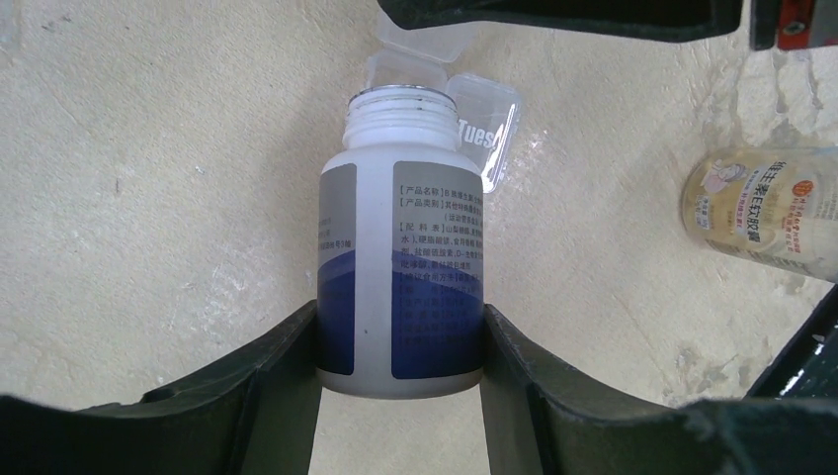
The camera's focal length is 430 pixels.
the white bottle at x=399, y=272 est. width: 5 cm
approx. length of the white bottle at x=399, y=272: 9 cm
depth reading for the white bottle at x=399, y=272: 11 cm
